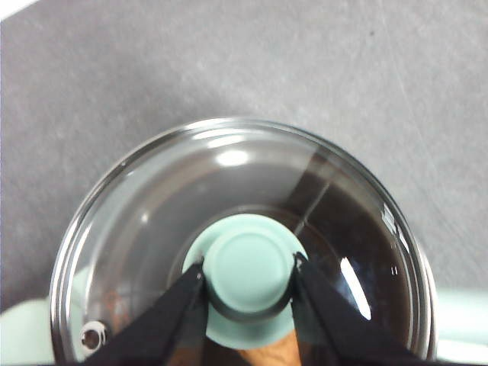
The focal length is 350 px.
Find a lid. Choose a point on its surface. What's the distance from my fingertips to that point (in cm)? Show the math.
Where the fingertips would meet: at (252, 266), depth ~ 12.3 cm
Lid: at (207, 171), depth ~ 17.6 cm
Forward = object depth - fingertip depth = 17.6 - 12.3 = 5.3 cm
Right of the fingertips ~ -2.2 cm
Down from the fingertips ~ -3.5 cm
Straight-line distance = sqrt(forward**2 + right**2 + down**2) = sqrt(5.3**2 + (-2.2)**2 + (-3.5)**2) = 6.7 cm
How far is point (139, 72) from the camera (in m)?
0.36
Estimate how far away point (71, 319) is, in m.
0.14
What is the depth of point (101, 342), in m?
0.14
